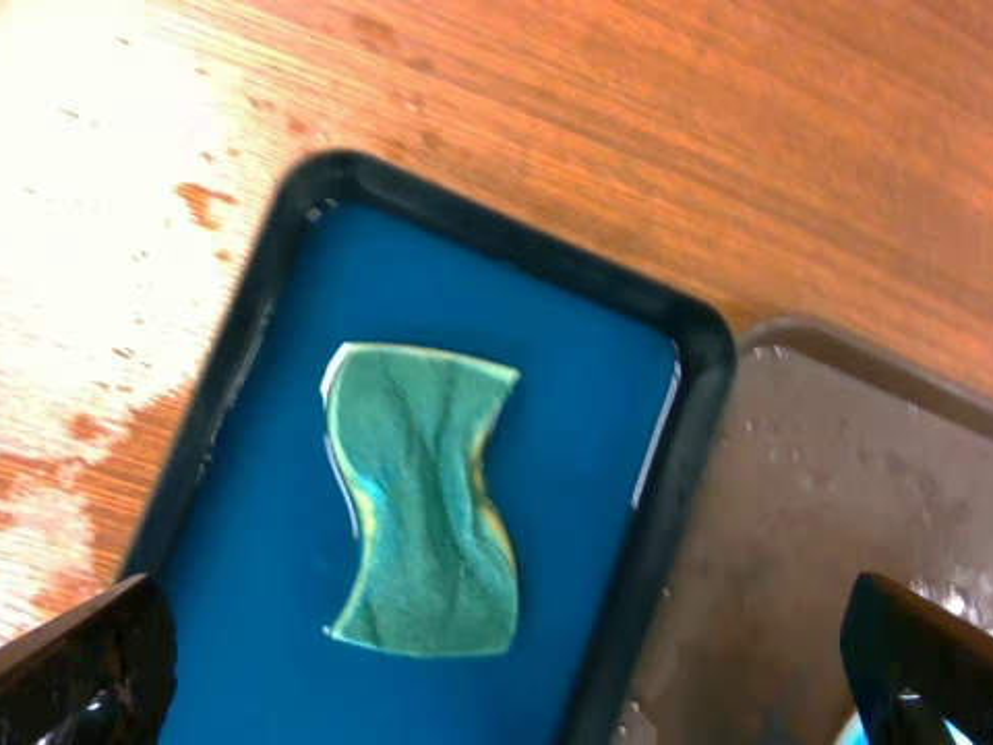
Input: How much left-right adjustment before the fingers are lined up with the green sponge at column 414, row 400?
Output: Left by 3.4cm.
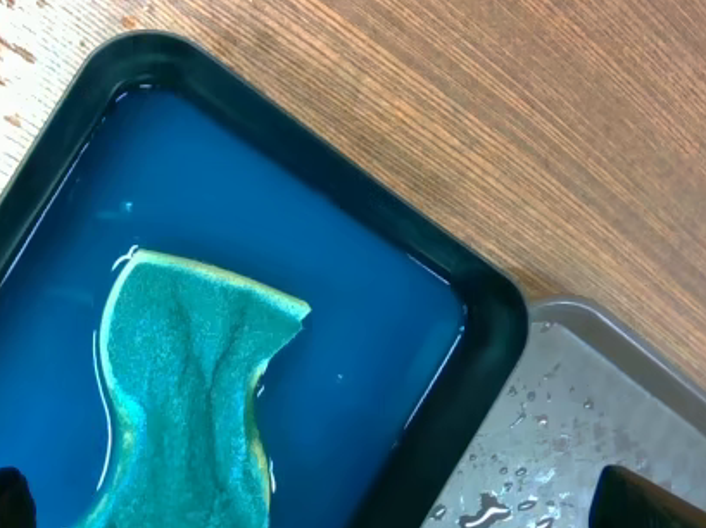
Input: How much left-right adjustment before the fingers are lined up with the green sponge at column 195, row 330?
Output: Left by 4.0cm.
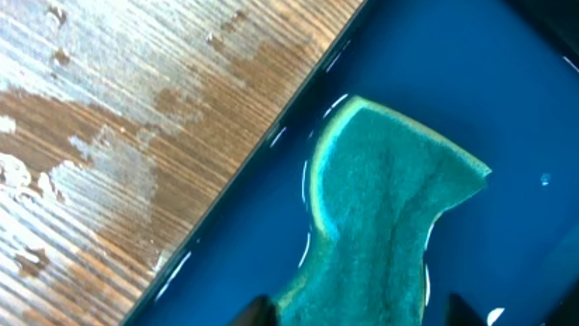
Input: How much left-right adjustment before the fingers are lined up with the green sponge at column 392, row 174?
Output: Right by 1.4cm.
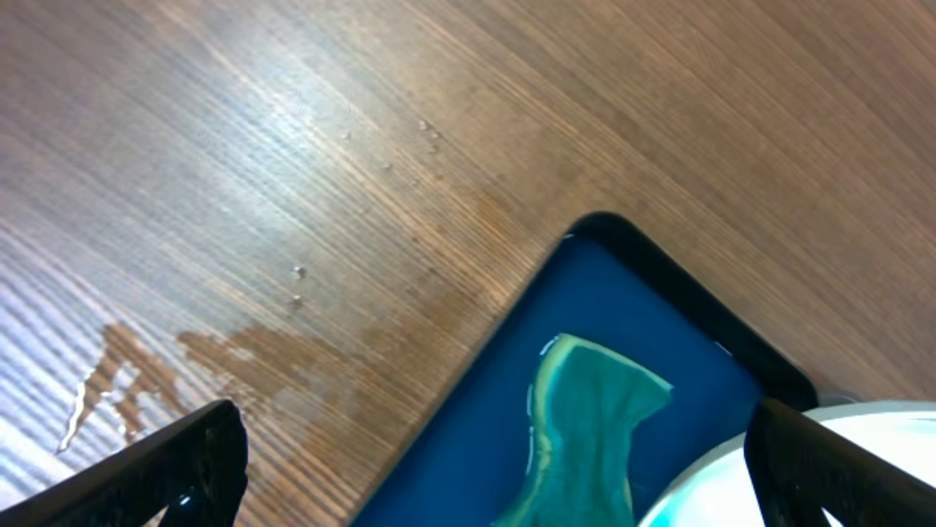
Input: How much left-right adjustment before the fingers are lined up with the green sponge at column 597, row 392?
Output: Right by 5.4cm.
